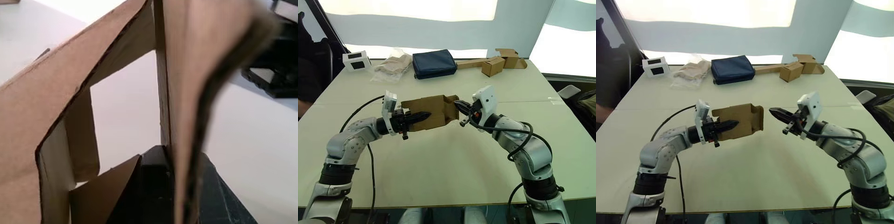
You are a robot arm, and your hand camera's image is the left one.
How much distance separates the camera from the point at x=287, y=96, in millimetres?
It's roughly 209 millimetres from the lens.
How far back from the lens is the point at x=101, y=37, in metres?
Somewhere near 0.062 metres.
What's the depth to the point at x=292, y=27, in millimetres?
Its depth is about 189 millimetres.
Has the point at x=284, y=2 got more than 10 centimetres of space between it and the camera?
Yep
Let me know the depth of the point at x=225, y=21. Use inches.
Estimated at 2.1 inches.
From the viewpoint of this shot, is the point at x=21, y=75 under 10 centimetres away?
Yep
